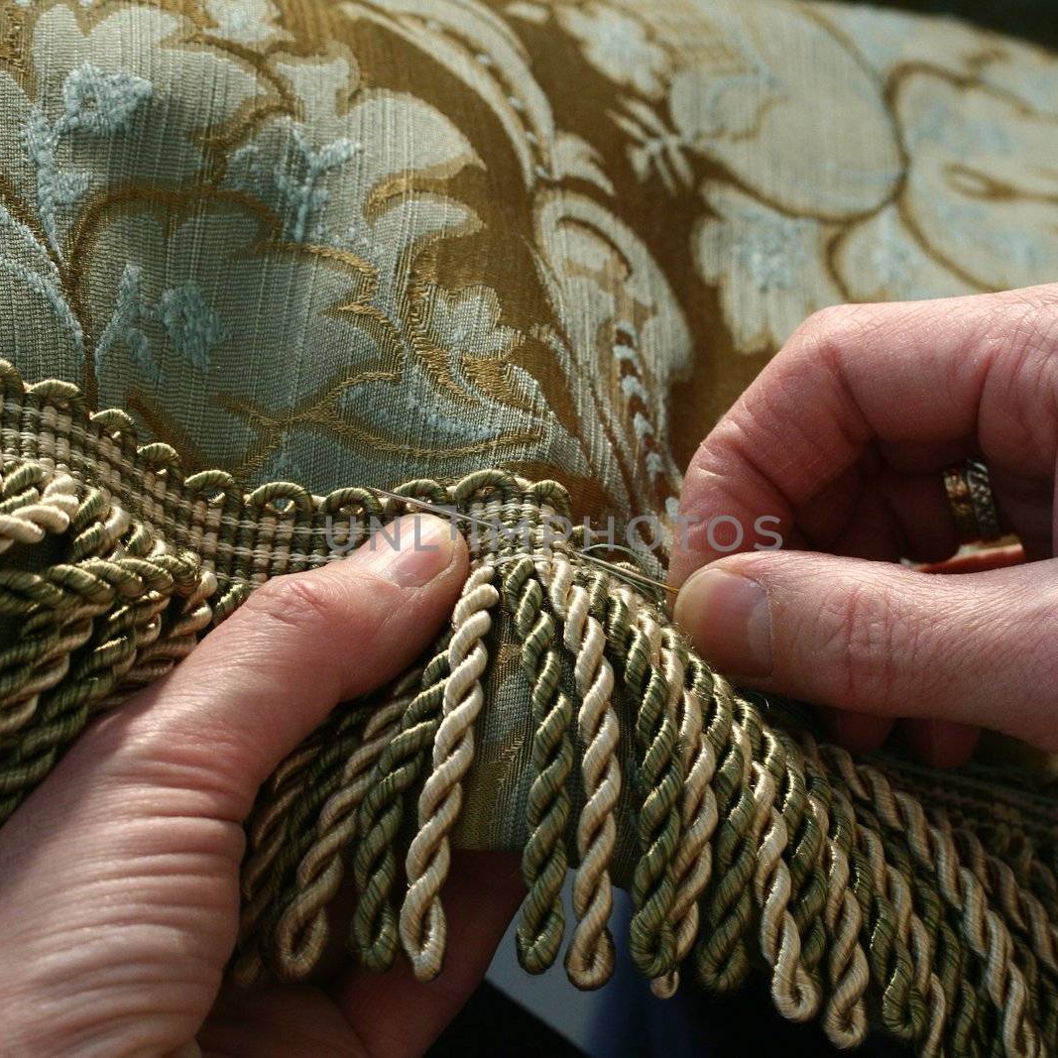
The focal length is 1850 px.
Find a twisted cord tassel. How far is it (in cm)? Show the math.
Position in the image: (595, 779)
Endpoints: (570, 563), (598, 986)
Size in pixels = sqrt((598 - 570)**2 + (986 - 563)**2) = 424 px
Physical size ~ 6.3 cm
Depth = focal length * physical size / size in pixels = 1850 * 6.3 / 424 = 27.5 cm
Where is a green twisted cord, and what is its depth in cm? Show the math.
Position in the image: (544, 771)
Endpoints: (531, 562), (547, 965)
Size in pixels = sqrt((547 - 531)**2 + (965 - 562)**2) = 403 px
Physical size ~ 6.0 cm
Depth = focal length * physical size / size in pixels = 1850 * 6.0 / 403 = 27.5 cm
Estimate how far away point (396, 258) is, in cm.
31.5
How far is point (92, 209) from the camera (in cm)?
30.5
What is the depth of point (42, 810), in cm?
26.3
